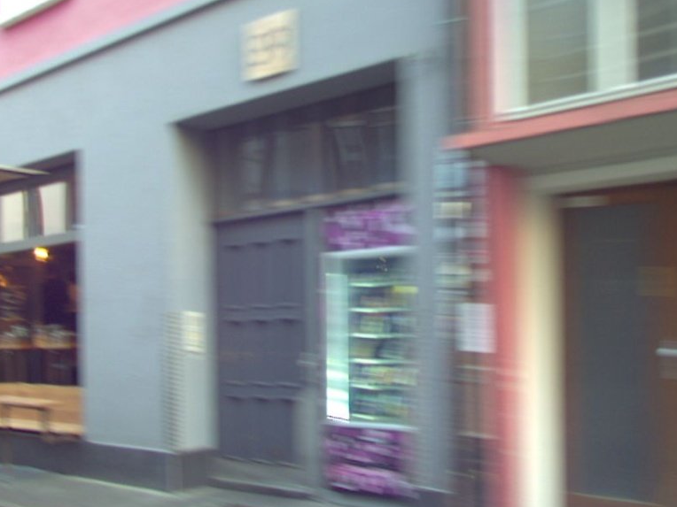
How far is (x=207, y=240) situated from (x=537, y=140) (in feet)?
12.0

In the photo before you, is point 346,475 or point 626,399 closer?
point 626,399

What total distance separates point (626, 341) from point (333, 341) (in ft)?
7.67

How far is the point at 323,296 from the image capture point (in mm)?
7090

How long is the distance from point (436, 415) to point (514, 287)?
3.28 feet

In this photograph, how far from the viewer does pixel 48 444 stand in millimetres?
8673

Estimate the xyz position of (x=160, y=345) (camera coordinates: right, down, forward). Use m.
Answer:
(-1.57, 0.78, 7.65)

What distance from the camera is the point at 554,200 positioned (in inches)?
225

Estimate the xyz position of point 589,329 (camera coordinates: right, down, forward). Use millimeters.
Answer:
(1523, 464, 5540)

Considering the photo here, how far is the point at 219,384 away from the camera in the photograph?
7.83m

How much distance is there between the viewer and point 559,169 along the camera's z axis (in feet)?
17.8

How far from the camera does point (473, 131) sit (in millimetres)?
5233

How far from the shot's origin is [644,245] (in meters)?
5.43

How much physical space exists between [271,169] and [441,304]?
138 inches

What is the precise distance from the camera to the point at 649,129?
4.87 metres

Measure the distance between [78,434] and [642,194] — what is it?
5.58 meters

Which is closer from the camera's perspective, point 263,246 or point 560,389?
point 560,389

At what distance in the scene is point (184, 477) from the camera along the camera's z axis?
293 inches

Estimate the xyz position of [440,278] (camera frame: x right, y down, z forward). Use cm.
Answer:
(66, 16, 588)

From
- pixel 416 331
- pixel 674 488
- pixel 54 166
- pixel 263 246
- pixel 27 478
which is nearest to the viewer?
pixel 674 488

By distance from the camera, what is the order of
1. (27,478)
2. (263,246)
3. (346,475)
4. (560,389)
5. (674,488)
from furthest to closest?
(27,478) > (263,246) > (346,475) > (560,389) > (674,488)

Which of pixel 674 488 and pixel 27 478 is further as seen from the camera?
pixel 27 478

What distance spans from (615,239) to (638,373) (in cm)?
80
